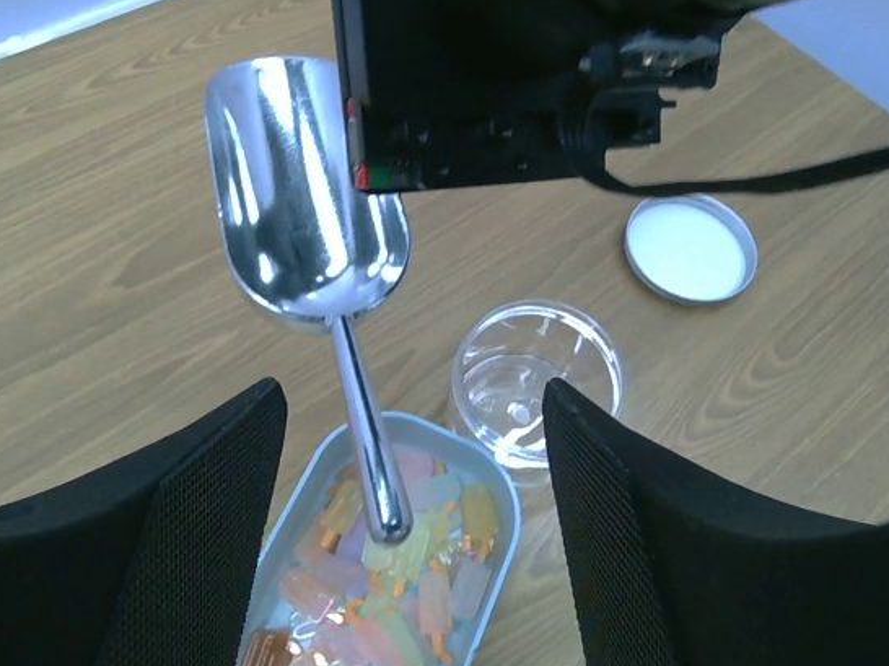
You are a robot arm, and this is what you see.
**Tell the distance of the fingers tips to the silver metal scoop at [319, 249]. I need it in millimetres. Roughly is fine.**
71 mm

